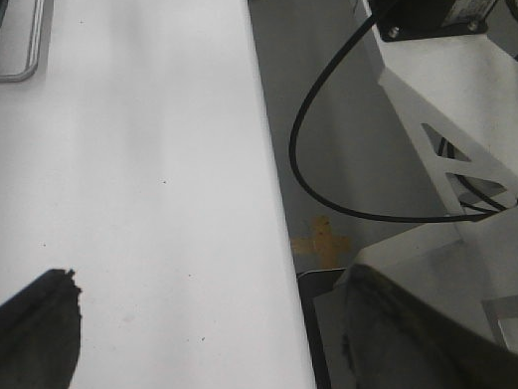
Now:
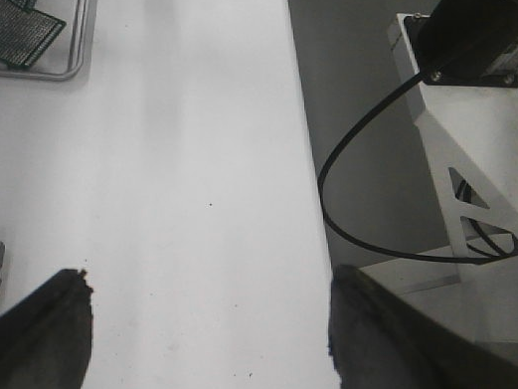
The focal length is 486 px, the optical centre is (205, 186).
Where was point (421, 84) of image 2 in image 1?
[378, 41]
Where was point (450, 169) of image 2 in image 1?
[424, 126]
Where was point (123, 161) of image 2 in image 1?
[80, 150]
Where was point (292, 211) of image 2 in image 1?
[247, 181]
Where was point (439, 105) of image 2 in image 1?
[400, 61]
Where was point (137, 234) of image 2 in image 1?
[94, 216]
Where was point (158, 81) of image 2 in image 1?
[113, 70]
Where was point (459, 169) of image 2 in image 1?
[433, 124]
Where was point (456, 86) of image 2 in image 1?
[418, 39]
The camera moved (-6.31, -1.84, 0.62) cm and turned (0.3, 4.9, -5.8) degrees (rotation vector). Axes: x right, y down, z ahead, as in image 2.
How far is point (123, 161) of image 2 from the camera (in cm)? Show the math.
Same point in image 1: (80, 150)
Lens distortion: small
Corrected for the turn = (80, 150) rotated by (-0.3, -4.9, 5.8) degrees = (39, 137)
Disparity in x = 39 - 123 = -84 px
Pixels from centre = 39 - 205 = -166 px
Depth = (focal length * move right - pixels from centre * move ahead) / disparity = (486 * (-6.31) - (-166) * 0.62) / (-84) = (-3066.66 - (-102.92)) / (-84) = -2963.74 / (-84) = 35.3 cm
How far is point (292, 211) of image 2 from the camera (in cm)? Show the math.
Same point in image 1: (247, 181)
Lens distortion: small
Corrected for the turn = (247, 181) rotated by (-0.3, -4.9, 5.8) degrees = (206, 186)
Disparity in x = 206 - 292 = -86 px
Pixels from centre = 206 - 205 = 1 px
Depth = (focal length * move right - pixels from centre * move ahead) / disparity = (486 * (-6.31) - 1 * 0.62) / (-86) = (-3066.66 - 0.62) / (-86) = -3067.28 / (-86) = 35.7 cm
